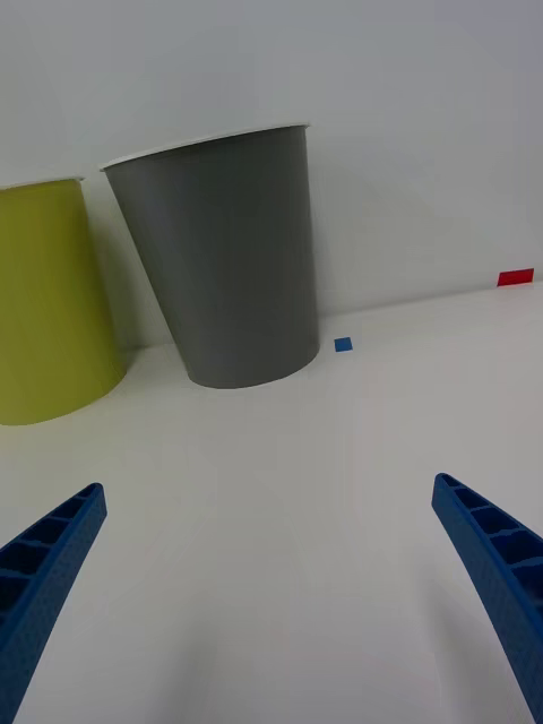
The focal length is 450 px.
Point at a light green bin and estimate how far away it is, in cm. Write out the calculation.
Pixel: (46, 307)
Endpoints: (68, 179), (68, 413)
Span in pixels = 413 - 179 = 234 px
Actual span ≈ 24.2 cm
Distance = focal length * actual span / span in pixels = 450 * 24.2 / 234 = 46.5 cm
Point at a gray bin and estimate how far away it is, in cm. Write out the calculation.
Pixel: (232, 261)
Endpoints: (202, 139), (248, 386)
Span in pixels = sqrt((248 - 202)^2 + (386 - 139)^2) = 251 px
Actual span ≈ 23.1 cm
Distance = focal length * actual span / span in pixels = 450 * 23.1 / 251 = 41.4 cm
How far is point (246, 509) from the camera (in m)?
0.293
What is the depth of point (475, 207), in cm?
54.9
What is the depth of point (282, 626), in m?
0.214
